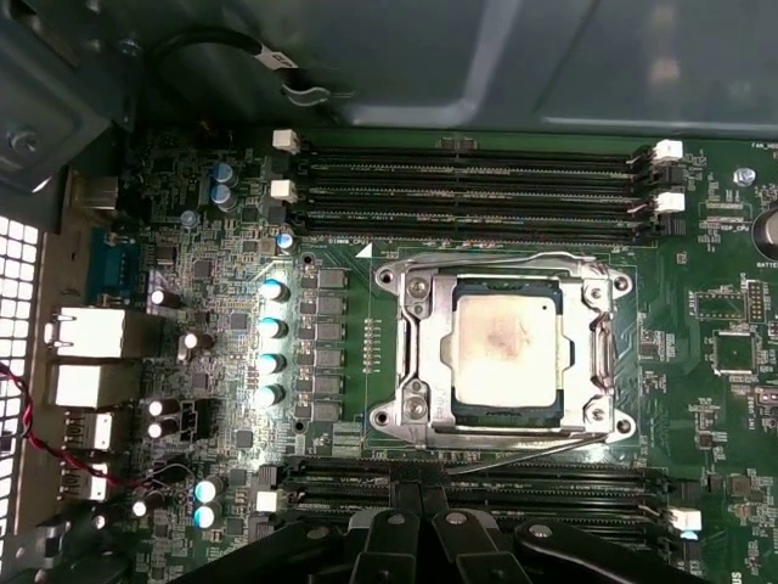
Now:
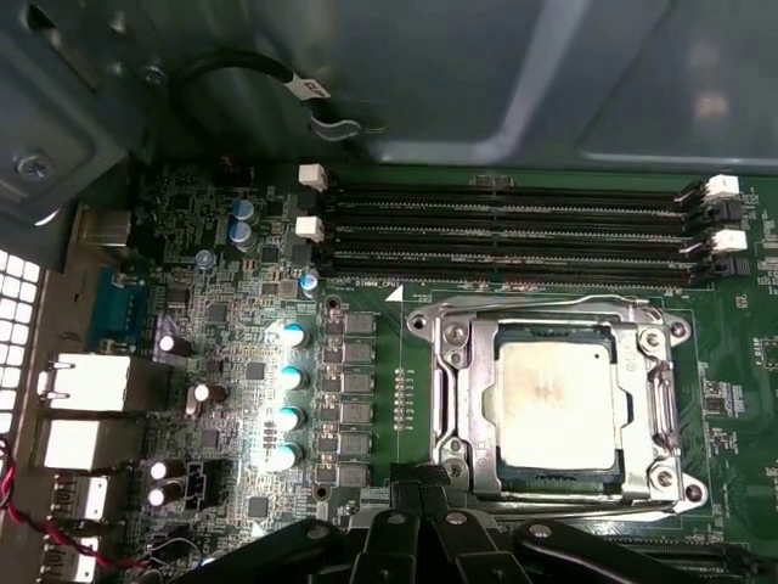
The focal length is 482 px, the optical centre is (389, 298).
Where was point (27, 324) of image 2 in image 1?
[31, 281]
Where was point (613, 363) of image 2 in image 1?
[559, 313]
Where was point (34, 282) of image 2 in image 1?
[34, 244]
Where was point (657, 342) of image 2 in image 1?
[599, 295]
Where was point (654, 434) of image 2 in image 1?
[592, 376]
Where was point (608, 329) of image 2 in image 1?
[557, 283]
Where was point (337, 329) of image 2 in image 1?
[312, 283]
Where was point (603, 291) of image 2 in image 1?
[555, 248]
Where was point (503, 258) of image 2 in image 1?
[465, 217]
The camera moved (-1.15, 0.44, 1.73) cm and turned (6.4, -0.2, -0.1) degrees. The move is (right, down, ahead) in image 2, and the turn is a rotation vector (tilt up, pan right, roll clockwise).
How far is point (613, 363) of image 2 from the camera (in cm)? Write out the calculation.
In image 1: (559, 313)
Lens distortion: small
With the camera's turn undone = (559, 313) rotated by (-6.4, 0.2, 0.1) degrees = (563, 368)
Parallax in x = 563 - 613 = -50 px
Pixels from centre = 563 - 389 = 174 px
Depth = (focal length * move right - pixels from centre * move ahead) / parallax = (482 * (-1.15) - 174 * 1.73) / (-50) = (-554.3 - 301.02) / (-50) = -855.32 / (-50) = 17.1 cm
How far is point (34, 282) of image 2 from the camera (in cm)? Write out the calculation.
In image 1: (34, 244)
Lens distortion: small
With the camera's turn undone = (34, 244) rotated by (-6.4, 0.2, 0.1) degrees = (39, 298)
Parallax in y = 298 - 282 = 16 px
Pixels from centre = 298 - 298 = 0 px
Depth = (focal length * move down - pixels from centre * move ahead) / parallax = (482 * 0.44 - 0 * 1.73) / 16 = (212.08 - 0) / 16 = 212.08 / 16 = 13.3 cm
